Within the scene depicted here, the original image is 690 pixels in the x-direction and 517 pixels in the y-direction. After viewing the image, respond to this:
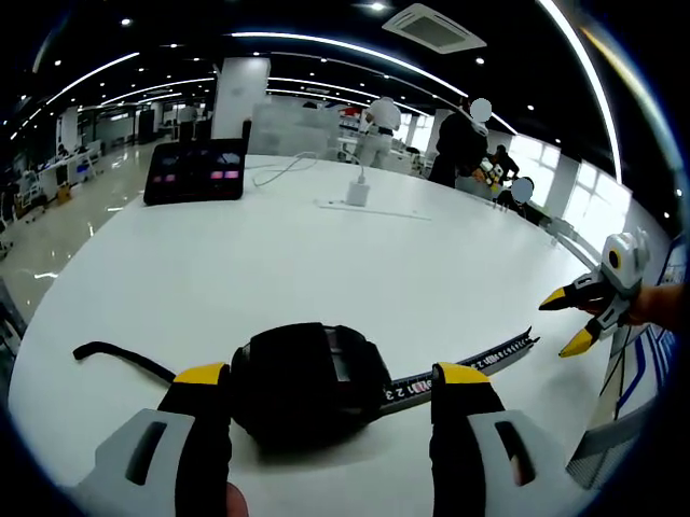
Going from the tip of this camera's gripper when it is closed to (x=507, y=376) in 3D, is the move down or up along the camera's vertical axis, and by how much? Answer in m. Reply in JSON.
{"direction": "down", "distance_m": 0.070}

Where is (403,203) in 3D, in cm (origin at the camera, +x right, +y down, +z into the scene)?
(18.4, -16.7, 61.8)

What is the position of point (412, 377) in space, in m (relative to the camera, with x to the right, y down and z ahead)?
(0.061, 0.097, 0.166)

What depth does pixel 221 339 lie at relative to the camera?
169 mm

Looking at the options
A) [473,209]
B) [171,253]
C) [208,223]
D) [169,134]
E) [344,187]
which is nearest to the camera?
[171,253]

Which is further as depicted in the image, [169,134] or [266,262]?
[169,134]

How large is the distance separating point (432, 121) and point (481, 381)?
268.57 inches

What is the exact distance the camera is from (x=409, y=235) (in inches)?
17.03

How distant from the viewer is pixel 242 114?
3.206 meters

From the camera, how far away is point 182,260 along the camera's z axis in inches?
9.41

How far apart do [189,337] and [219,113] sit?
4381 millimetres

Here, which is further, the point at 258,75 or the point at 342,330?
the point at 258,75

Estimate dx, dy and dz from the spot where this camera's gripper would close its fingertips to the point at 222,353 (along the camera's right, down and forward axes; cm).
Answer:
(-9.9, 1.7, 4.3)

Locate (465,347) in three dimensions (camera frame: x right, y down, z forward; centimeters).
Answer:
(13.9, 9.5, 21.2)

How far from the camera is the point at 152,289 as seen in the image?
188 millimetres

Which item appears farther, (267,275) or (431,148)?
(431,148)

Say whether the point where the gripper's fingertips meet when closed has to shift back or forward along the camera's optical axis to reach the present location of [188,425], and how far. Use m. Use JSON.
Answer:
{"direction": "back", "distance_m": 0.067}

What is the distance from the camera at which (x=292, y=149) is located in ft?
3.164

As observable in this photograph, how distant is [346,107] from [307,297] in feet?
21.787

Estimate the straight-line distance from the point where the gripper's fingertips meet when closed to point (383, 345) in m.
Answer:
0.097

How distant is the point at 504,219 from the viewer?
90.7 cm

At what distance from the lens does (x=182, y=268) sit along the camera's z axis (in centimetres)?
22.8

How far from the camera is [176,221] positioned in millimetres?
312

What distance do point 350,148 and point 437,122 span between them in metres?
3.778

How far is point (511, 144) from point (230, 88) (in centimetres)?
654.8

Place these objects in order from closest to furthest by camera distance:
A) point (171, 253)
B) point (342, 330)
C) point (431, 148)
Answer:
point (342, 330), point (171, 253), point (431, 148)

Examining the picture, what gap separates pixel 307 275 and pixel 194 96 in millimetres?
5826
